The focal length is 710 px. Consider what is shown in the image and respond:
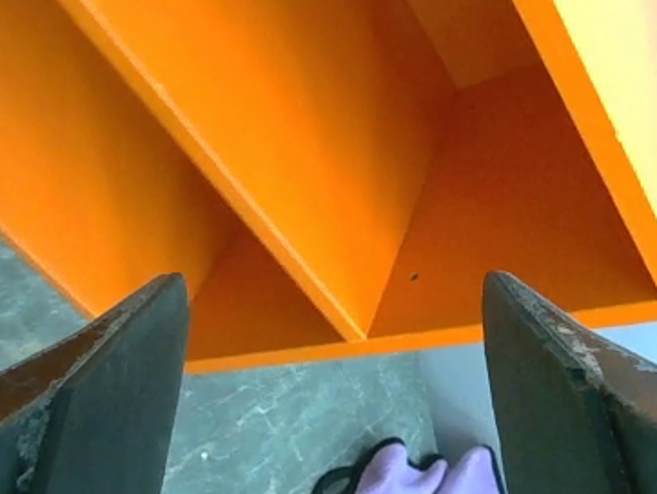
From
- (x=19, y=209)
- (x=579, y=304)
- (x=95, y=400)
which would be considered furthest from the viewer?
(x=19, y=209)

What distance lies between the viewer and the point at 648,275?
0.289m

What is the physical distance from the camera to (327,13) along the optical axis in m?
0.390

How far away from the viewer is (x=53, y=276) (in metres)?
0.431

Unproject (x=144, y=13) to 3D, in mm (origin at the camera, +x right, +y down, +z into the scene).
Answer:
(-76, -96, 286)

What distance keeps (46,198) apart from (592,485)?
40.8cm

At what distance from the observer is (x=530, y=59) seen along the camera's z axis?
1.564 ft

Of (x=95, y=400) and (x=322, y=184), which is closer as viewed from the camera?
(x=95, y=400)

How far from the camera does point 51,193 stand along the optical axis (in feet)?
1.436

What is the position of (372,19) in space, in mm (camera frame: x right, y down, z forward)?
(27, -141, 428)

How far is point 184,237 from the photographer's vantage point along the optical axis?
513 millimetres

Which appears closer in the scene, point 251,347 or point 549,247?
point 549,247

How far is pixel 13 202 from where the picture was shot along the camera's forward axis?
16.46 inches

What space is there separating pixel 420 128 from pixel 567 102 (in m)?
0.226

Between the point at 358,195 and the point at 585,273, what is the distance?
0.418 ft

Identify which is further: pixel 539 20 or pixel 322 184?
pixel 322 184

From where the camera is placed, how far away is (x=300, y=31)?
1.208 feet

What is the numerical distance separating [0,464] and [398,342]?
0.293m

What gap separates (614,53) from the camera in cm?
25.0

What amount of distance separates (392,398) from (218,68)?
46.2 centimetres

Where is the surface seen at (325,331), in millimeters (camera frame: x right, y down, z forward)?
(-1, 45, 390)

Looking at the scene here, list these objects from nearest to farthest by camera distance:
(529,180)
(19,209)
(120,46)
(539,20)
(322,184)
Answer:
(539,20)
(120,46)
(322,184)
(529,180)
(19,209)

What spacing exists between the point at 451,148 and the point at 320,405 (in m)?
0.269
